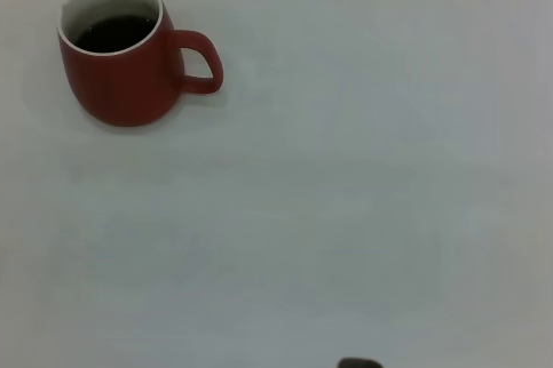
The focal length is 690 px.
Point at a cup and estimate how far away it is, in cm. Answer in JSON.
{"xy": [124, 80], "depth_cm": 52.4}
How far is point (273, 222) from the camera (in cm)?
53.4
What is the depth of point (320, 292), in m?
0.505
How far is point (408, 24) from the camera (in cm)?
63.0
